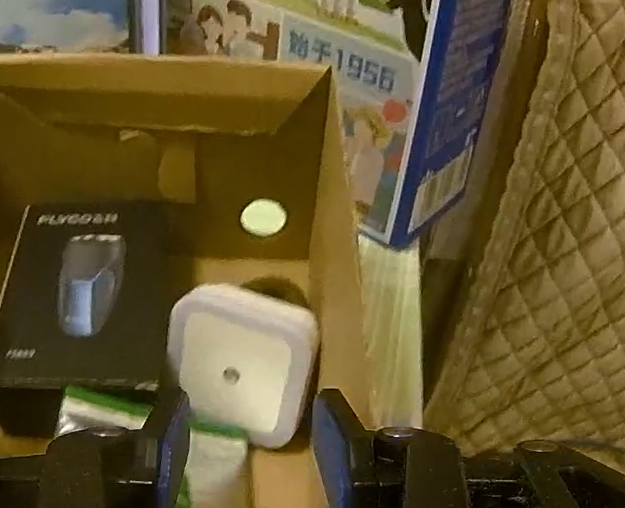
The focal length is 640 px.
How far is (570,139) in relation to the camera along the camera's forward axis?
45.0 cm

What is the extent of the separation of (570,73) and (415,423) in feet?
0.86

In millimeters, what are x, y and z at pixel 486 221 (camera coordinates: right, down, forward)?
(139, -26, 503)

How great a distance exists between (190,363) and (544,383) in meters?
0.41

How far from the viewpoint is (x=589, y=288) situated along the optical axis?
0.50 m

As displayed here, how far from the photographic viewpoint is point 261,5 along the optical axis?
0.38 metres

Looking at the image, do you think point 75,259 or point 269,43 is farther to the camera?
point 269,43

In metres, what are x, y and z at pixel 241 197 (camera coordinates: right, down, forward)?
(-0.039, -0.031, 0.357)

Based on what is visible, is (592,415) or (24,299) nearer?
(24,299)

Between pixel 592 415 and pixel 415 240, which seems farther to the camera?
pixel 592 415

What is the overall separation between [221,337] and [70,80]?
152 millimetres

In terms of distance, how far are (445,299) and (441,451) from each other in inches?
19.69

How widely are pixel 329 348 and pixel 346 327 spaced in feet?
0.12

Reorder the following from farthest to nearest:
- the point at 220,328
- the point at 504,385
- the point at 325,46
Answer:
1. the point at 504,385
2. the point at 325,46
3. the point at 220,328

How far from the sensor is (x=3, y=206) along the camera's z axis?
35.5 centimetres

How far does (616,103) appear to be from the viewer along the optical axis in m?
0.43

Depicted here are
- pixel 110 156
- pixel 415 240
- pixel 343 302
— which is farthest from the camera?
pixel 415 240

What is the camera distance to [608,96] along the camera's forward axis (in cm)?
43.2

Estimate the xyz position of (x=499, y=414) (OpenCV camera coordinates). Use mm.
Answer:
(185, 157, 606)

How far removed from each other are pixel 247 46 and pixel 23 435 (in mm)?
273

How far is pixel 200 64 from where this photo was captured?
30.2 cm

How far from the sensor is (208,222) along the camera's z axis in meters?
0.37

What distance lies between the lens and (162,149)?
331mm
